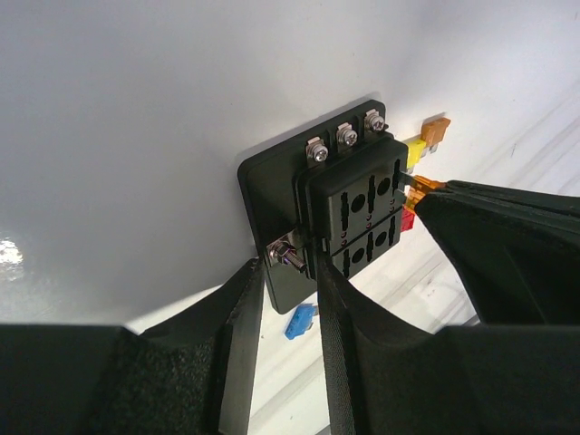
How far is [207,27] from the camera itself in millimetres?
92

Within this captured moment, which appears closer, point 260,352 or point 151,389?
point 151,389

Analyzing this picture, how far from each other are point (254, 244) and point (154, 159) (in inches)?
2.16

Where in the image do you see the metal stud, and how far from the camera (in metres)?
(283, 252), 0.141 metres

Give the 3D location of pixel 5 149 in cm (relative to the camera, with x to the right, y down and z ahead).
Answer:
(-6.4, -1.6, 7.9)

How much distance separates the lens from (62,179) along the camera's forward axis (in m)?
0.089

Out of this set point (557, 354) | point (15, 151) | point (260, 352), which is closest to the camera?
point (557, 354)

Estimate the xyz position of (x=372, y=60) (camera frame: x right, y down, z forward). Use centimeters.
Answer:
(3.1, -6.0, 13.4)

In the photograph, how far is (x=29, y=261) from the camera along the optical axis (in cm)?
9.3

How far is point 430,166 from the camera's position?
0.201 m

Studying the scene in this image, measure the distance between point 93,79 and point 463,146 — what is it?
20.1 centimetres

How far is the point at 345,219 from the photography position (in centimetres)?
13.7

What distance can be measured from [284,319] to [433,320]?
0.233 metres

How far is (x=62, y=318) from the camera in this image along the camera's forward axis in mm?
107

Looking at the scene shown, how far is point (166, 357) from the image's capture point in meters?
0.044

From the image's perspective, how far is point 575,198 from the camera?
10.2 cm

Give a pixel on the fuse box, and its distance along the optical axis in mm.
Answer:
(349, 208), 134 mm

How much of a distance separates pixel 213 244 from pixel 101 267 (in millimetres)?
37

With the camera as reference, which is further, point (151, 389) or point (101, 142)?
point (101, 142)
